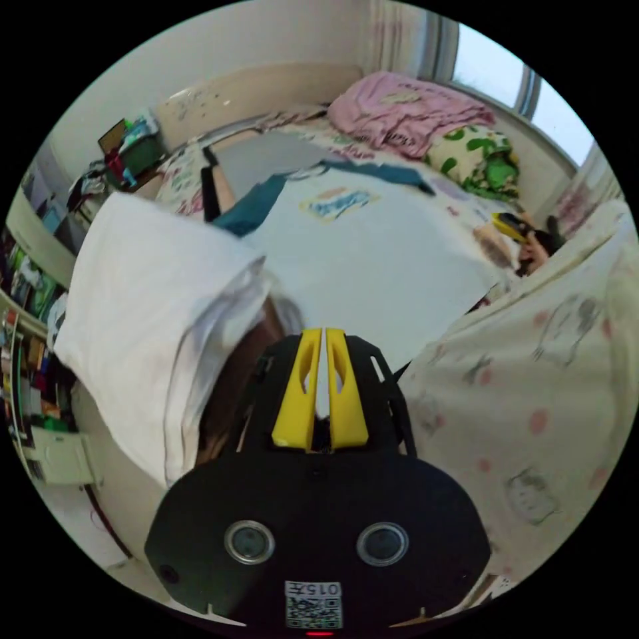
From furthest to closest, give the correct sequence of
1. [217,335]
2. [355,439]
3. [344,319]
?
[344,319], [217,335], [355,439]

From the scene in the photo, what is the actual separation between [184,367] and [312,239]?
442 millimetres

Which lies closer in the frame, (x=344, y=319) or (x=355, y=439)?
(x=355, y=439)

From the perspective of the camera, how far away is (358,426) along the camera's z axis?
64 mm

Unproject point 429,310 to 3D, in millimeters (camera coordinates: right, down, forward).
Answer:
(268, -38, 415)

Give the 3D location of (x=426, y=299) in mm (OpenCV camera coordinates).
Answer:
(268, -66, 425)

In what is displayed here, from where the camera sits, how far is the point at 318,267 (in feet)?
1.470

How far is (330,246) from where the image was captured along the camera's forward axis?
0.474 metres

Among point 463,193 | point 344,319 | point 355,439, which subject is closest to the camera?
point 355,439

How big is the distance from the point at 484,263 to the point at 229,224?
880 mm

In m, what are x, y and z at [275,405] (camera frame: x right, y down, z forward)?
(-0.019, 0.033, 0.072)

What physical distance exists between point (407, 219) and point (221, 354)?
648 mm

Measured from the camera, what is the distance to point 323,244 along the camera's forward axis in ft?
1.562

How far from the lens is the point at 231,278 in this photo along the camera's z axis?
0.209 metres

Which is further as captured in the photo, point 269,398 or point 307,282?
point 307,282

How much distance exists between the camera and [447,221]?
55.4 cm

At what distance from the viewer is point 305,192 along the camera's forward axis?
1.885 feet

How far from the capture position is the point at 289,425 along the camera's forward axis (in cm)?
6.5

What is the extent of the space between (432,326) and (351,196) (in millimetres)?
506

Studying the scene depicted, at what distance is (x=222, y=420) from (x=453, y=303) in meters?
0.565

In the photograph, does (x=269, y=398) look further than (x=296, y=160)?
No

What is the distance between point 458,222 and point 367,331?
63.8 cm

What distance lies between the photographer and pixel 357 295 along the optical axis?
423 millimetres
